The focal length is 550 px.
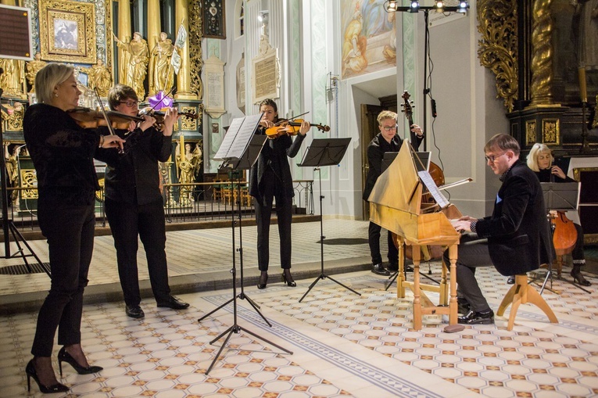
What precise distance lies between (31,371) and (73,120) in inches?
54.5

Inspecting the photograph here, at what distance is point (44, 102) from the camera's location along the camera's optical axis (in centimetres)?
299

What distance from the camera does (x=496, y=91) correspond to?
7.78 m

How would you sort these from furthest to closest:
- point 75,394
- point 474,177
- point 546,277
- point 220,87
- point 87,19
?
point 220,87 > point 87,19 > point 474,177 > point 546,277 > point 75,394

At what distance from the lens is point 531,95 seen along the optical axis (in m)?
7.57

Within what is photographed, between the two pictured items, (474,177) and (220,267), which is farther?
(474,177)

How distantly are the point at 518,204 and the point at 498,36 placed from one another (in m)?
4.70

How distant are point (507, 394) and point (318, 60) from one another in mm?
10857

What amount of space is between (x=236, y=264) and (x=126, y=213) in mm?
2022

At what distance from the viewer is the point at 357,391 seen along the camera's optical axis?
289 cm

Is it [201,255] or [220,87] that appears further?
[220,87]

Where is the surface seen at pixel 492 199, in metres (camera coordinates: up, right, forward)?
(-0.01, 2.71, 7.70)

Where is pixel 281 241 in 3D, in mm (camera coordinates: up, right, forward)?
(-419, -179, 5453)

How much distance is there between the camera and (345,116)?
12422 millimetres

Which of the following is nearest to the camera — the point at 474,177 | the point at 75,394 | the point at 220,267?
the point at 75,394

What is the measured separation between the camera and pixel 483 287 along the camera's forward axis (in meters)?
5.37

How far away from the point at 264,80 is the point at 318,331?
11.2m

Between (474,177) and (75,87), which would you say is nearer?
(75,87)

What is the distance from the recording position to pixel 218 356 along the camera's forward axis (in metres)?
3.37

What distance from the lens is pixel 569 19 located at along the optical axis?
7.59m

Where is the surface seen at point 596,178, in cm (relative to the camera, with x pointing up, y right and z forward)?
(26, 374, 690)

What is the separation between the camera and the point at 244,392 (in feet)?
9.59

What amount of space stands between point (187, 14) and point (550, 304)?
1413 cm
